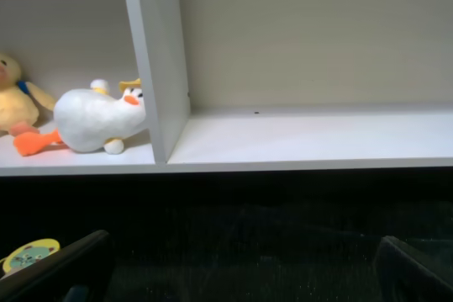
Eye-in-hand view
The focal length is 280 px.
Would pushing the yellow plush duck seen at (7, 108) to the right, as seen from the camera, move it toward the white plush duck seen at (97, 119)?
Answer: yes
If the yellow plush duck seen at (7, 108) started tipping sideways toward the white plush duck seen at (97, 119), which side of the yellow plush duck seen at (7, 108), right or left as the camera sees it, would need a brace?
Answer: right
